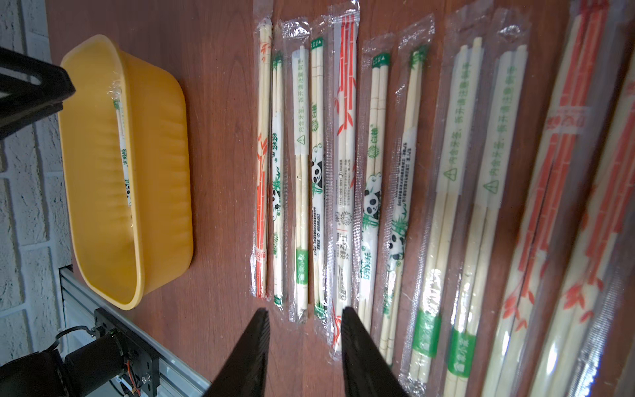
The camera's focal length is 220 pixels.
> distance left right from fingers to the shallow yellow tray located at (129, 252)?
Left 249 millimeters
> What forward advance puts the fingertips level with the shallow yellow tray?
About 175 millimeters
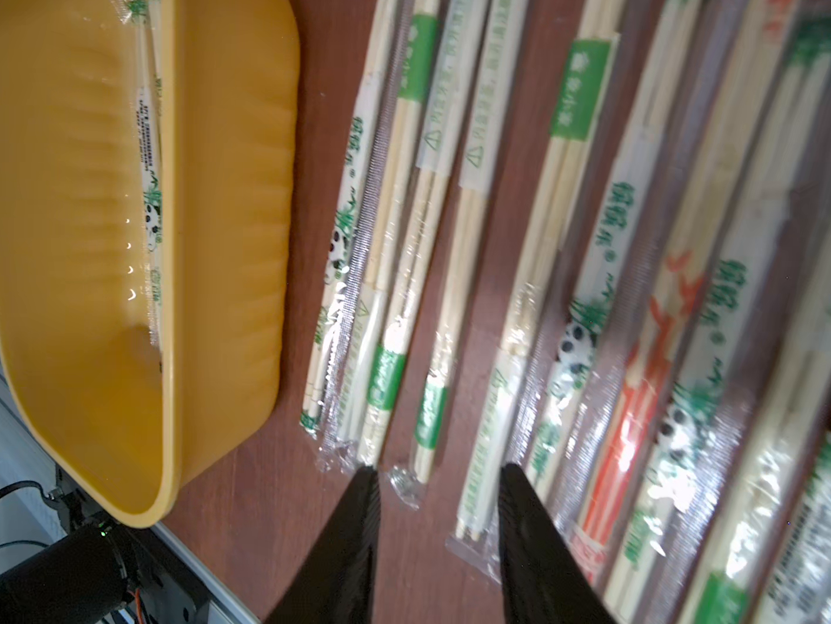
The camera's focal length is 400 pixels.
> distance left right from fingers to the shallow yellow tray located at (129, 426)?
Left 182 millimeters
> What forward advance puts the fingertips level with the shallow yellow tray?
About 99 millimeters
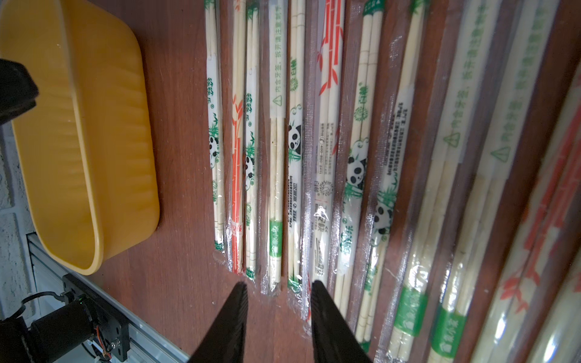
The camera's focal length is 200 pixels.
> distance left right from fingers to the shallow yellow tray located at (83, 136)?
Left 151 millimeters
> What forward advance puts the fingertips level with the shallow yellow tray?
About 86 millimeters
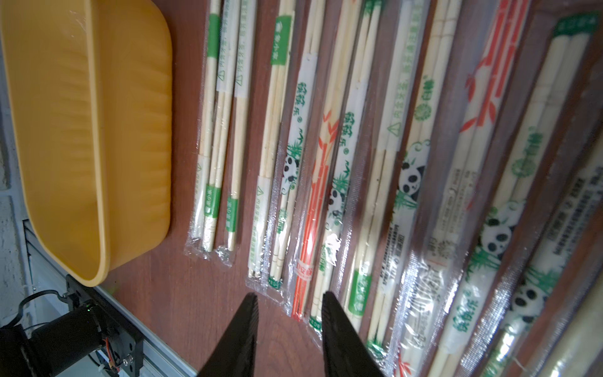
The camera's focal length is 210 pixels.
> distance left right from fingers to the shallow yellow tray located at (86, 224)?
Left 241 millimeters
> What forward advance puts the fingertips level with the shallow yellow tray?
About 135 millimeters
